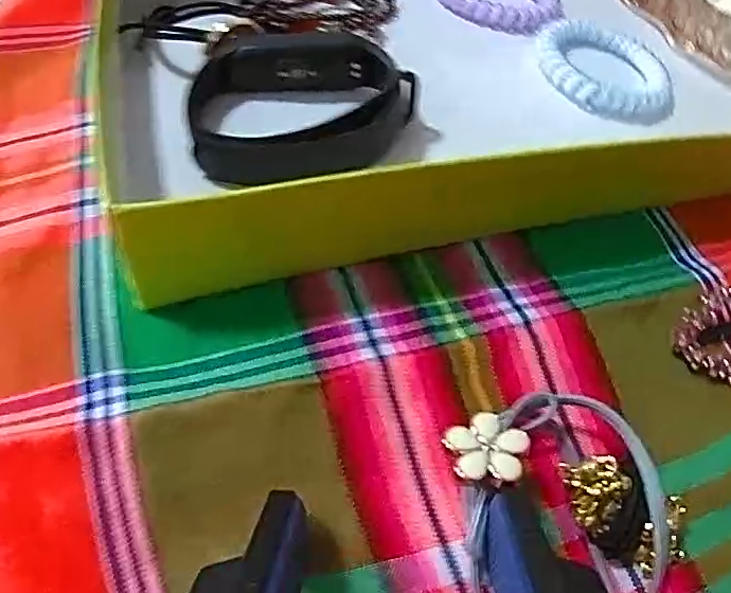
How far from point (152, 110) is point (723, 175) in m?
0.179

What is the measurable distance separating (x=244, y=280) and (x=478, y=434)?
66 millimetres

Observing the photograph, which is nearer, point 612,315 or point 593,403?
point 593,403

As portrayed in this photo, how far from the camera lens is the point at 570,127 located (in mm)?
199

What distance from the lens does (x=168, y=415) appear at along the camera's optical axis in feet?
0.439

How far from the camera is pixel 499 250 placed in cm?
17.1

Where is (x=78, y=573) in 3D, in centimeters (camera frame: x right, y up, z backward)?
(-5.8, -5.4, -11.2)

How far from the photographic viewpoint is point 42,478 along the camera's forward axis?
12.2 centimetres

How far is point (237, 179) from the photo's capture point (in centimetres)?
17.1

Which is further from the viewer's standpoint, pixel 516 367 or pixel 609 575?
pixel 516 367

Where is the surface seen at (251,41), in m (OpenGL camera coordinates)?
(-0.035, 0.078, -0.186)

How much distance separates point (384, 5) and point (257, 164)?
0.352ft

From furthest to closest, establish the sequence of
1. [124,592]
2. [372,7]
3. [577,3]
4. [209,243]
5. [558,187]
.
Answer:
[577,3] > [372,7] > [558,187] > [209,243] > [124,592]

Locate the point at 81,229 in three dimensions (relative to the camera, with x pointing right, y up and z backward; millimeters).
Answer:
(-77, 19, -165)

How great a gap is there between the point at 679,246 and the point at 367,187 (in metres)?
0.101

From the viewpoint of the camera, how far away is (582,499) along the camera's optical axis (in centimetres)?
11.9

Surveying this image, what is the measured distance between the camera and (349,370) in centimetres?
14.4

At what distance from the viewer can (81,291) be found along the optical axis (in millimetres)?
152

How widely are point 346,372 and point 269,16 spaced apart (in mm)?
137

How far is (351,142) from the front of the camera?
0.167m

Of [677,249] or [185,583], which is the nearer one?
[185,583]

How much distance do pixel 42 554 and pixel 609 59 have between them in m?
0.244

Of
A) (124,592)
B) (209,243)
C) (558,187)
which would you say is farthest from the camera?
(558,187)
